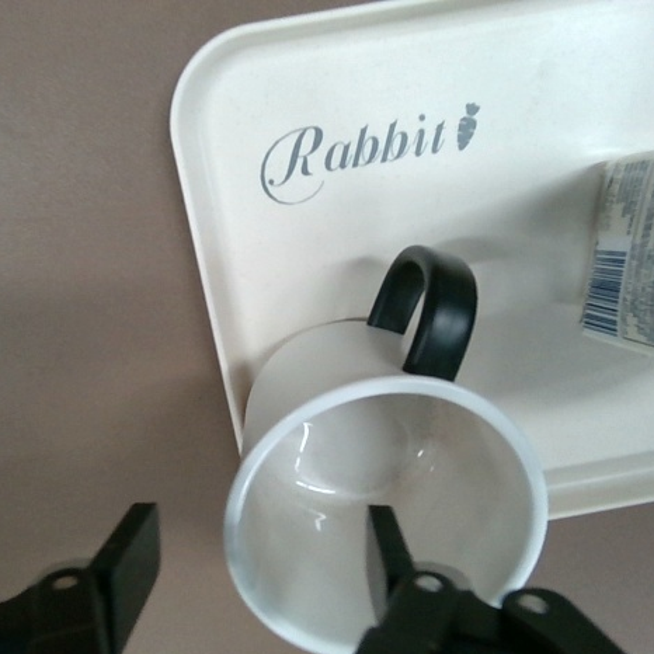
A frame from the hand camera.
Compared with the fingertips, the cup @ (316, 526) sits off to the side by 1.9 cm to the right.
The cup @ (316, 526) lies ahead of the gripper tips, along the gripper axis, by 6.0 cm.
